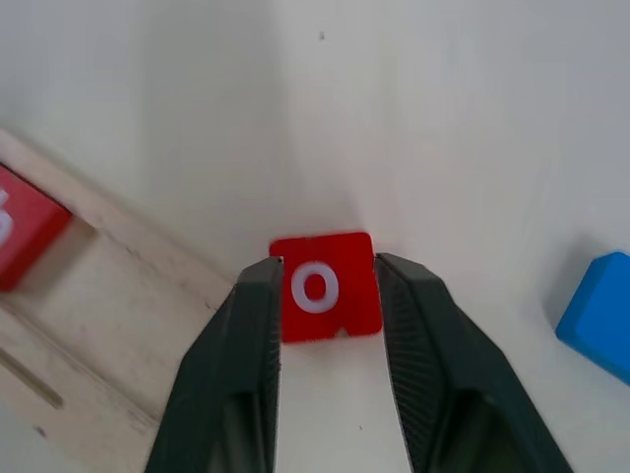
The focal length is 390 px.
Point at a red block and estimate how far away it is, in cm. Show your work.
Location: (329, 286)
Edges: (320, 237), (331, 337)
Apparent size = sqrt((331 - 320)**2 + (337 - 237)**2) = 101 px
Physical size ~ 3.0 cm
Depth = focal length * physical size / apparent size = 390 * 3.0 / 101 = 11.6 cm
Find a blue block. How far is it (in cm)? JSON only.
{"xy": [594, 325], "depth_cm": 10.9}
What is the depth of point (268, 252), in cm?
13.1
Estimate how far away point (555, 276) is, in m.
0.125
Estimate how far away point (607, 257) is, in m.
0.116
